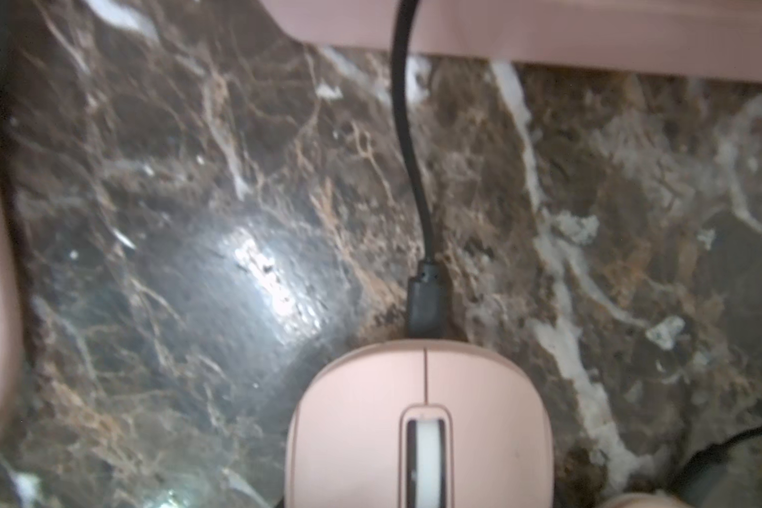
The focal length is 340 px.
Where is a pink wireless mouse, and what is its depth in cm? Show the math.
Location: (421, 441)
Endpoints: (285, 470), (553, 470)
Apparent size = 553 - 285 = 268 px
Real size ~ 5.7 cm
Depth = focal length * real size / apparent size = 340 * 5.7 / 268 = 7.2 cm
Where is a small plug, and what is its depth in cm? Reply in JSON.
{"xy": [425, 286], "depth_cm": 8.5}
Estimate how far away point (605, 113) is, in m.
0.08
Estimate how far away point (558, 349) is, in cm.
9.3
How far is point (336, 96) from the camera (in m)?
0.08
